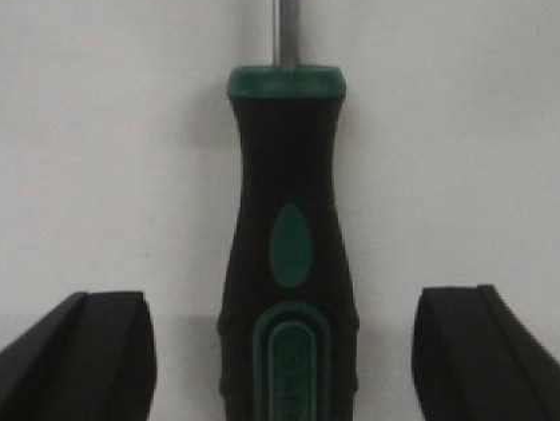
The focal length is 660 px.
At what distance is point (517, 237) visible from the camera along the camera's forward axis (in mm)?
170

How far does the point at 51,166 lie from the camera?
16.2 cm

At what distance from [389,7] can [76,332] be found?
0.101 meters

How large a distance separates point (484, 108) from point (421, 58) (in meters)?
0.020

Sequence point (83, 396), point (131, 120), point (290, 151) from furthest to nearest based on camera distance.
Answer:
point (131, 120)
point (290, 151)
point (83, 396)

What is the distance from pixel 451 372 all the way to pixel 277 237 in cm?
5.5

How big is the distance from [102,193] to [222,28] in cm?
5.0

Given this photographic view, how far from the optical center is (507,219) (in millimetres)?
168

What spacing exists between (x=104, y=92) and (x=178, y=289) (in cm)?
5.3

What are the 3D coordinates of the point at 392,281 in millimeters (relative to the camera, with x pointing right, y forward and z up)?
(29, 173, -18)

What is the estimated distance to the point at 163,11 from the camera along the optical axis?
152 millimetres

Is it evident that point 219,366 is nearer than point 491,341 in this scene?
No

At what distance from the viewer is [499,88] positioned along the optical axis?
0.520ft

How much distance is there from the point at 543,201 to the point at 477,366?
0.090 metres

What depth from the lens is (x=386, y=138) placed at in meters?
0.162

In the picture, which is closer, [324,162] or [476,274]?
[324,162]

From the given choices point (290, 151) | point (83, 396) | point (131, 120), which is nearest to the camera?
point (83, 396)

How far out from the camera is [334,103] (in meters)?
0.135

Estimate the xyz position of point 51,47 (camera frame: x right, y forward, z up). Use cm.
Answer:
(-5.4, 15.4, 3.9)

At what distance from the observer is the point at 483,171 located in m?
0.165

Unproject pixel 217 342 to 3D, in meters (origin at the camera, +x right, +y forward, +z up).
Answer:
(-0.016, 0.176, -0.035)

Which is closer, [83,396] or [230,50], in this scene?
[83,396]

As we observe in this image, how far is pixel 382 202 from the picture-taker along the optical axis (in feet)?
0.546
